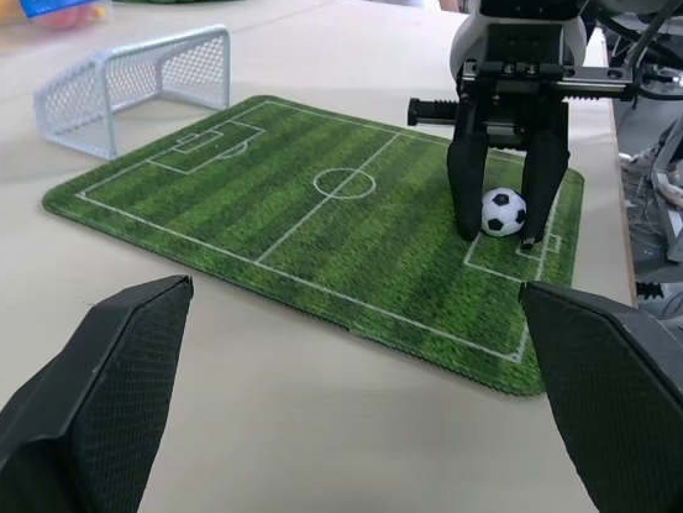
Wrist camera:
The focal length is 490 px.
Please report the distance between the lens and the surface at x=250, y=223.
22.3 cm, roughly.

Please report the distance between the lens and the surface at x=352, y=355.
16.3 cm, roughly.

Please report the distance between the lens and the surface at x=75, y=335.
6.8 cm, roughly.

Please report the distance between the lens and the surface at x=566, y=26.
22.2 cm, roughly.

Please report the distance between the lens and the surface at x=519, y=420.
14.5 cm, roughly.

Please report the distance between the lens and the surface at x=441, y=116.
26.8 cm, roughly.

